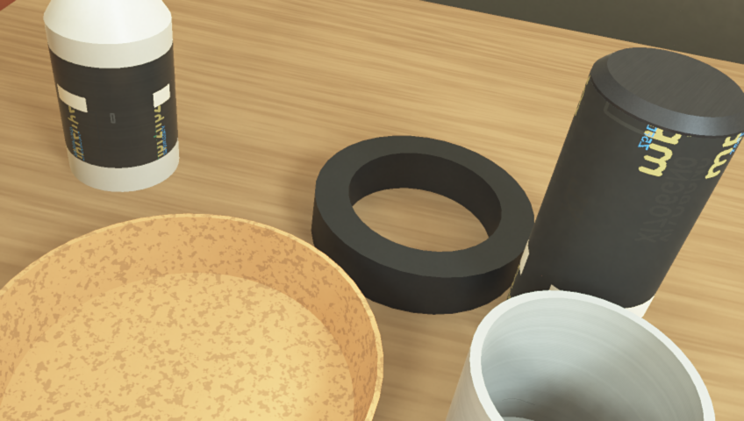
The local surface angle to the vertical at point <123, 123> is 0°.
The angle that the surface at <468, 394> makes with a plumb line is 0°.
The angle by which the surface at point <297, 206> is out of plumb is 90°.
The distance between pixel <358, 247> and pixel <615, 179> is 4.8 inches.
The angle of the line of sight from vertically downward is 51°.
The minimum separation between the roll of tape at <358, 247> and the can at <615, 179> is 0.3 inches.
